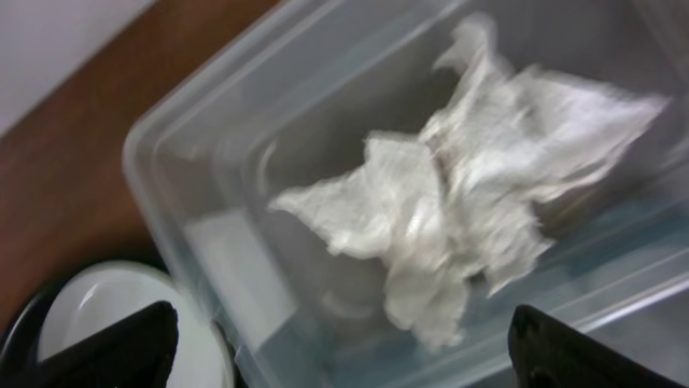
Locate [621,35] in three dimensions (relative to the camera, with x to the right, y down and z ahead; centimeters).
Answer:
(17.5, -9.9, 21.6)

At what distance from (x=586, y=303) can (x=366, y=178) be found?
0.170 metres

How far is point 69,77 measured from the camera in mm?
318

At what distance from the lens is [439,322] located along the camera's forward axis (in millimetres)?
203

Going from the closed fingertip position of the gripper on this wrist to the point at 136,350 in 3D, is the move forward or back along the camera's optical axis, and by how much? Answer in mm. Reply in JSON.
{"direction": "back", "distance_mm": 18}

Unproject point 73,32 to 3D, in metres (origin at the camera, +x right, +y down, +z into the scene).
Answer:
(-0.219, -0.131, 0.283)

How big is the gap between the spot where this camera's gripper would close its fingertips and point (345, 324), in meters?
0.180

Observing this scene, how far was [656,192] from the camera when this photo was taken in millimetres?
217

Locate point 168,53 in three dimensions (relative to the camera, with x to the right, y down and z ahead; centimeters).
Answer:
(-14.6, -11.8, 29.3)

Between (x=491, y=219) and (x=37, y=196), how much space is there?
0.402 m

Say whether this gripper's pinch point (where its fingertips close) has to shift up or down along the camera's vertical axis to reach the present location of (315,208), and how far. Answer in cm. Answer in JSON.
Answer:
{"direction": "up", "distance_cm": 2.5}

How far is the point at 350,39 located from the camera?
24.7cm

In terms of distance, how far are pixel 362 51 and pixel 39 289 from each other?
347 millimetres

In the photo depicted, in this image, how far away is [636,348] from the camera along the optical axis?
0.225m

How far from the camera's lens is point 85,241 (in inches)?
12.64

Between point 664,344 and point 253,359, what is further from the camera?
point 664,344

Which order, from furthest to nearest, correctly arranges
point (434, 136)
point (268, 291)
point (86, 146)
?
1. point (86, 146)
2. point (268, 291)
3. point (434, 136)

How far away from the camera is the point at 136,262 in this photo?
0.284 m

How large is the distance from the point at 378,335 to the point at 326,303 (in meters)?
0.045

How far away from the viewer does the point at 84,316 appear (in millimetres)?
306

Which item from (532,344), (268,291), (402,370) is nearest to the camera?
(532,344)

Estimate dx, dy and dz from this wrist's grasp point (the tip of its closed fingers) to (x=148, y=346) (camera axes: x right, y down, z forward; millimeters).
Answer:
(-45, 1, -14)

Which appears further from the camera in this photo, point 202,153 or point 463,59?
point 202,153

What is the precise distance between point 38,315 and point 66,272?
0.209 ft

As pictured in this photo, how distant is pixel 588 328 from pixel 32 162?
1.587 feet

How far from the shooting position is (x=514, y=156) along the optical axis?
19.8cm

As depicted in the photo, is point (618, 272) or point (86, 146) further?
point (86, 146)
